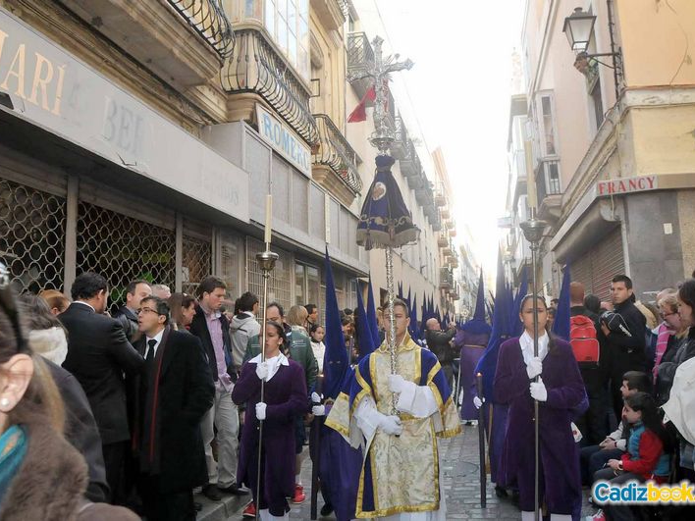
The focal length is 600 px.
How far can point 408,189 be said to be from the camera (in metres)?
33.3

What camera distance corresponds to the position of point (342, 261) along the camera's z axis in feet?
53.3

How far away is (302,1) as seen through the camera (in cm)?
1315

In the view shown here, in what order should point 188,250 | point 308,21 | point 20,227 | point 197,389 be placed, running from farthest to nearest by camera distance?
point 308,21 → point 188,250 → point 20,227 → point 197,389

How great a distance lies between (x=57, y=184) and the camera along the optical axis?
6448 millimetres

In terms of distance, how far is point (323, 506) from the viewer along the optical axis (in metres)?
6.25

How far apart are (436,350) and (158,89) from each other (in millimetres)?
7884

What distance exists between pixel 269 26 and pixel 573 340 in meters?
7.52

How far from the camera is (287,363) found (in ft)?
18.6

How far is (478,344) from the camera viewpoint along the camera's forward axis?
10.7 meters

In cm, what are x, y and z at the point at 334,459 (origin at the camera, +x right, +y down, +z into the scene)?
(-13, 194, 584)

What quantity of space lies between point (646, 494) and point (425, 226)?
3732 cm

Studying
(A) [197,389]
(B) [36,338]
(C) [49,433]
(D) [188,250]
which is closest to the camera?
(C) [49,433]

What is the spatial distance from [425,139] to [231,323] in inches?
1565

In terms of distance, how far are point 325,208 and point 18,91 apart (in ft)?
33.1

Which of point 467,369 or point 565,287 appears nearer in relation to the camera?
point 565,287

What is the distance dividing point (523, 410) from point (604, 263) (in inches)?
374

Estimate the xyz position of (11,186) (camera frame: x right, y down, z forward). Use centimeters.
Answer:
(-330, -72, 588)

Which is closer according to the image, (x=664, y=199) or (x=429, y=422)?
(x=429, y=422)

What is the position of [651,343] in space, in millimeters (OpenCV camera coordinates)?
(3455, 949, 6826)

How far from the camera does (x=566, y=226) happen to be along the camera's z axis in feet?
50.9

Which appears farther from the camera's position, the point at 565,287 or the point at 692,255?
the point at 692,255

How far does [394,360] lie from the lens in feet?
16.6
